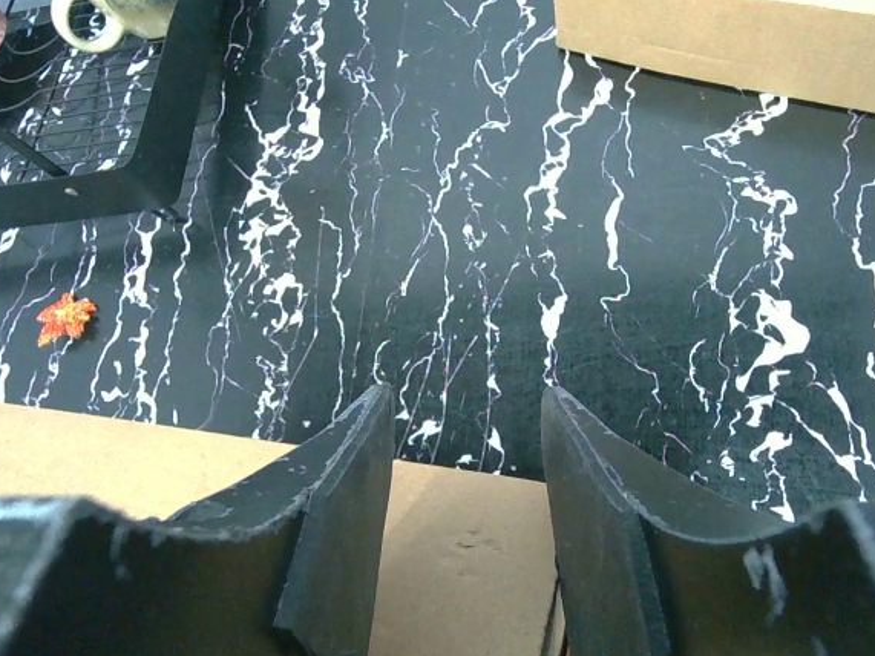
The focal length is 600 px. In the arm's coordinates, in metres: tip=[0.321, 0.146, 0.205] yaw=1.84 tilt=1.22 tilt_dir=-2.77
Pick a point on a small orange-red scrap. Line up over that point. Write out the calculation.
Small orange-red scrap: pixel (63, 318)
Where the gripper would land: (569, 475)
Error right in the image ≈ -0.375 m
Error up in the image ≈ 0.126 m
Image right, in the arm's axes = (cos(yaw), sin(yaw)) = (cos(1.84), sin(1.84)) = (-0.266, 0.964)
Image up, in the arm's axes = (-sin(yaw), cos(yaw)) = (-0.964, -0.266)
Move = error right * image right + error up * image up = -0.375 * (-0.266, 0.964) + 0.126 * (-0.964, -0.266) = (-0.022, -0.395) m
Target = tip + move = (0.321, 0.146) + (-0.022, -0.395) = (0.299, -0.249) m
Distance to move = sqrt((-0.022)^2 + (-0.395)^2) = 0.396 m
Lined up to begin with (within 0.02 m)? 0.396 >= 0.02, so no
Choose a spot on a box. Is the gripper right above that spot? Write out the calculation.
Box: pixel (832, 26)
Where the gripper would land: (569, 475)
Error right in the image ≈ 0.160 m
Error up in the image ≈ 0.220 m
Image right, in the arm's axes = (cos(yaw), sin(yaw)) = (cos(1.84), sin(1.84)) = (-0.266, 0.964)
Image up, in the arm's axes = (-sin(yaw), cos(yaw)) = (-0.964, -0.266)
Move = error right * image right + error up * image up = 0.160 * (-0.266, 0.964) + 0.220 * (-0.964, -0.266) = (-0.255, 0.096) m
Target = tip + move = (0.321, 0.146) + (-0.255, 0.096) = (0.066, 0.242) m
Distance to move = sqrt((-0.255)^2 + 0.096^2) = 0.272 m
Lined up (within 0.02 m)? 0.272 >= 0.02, so no
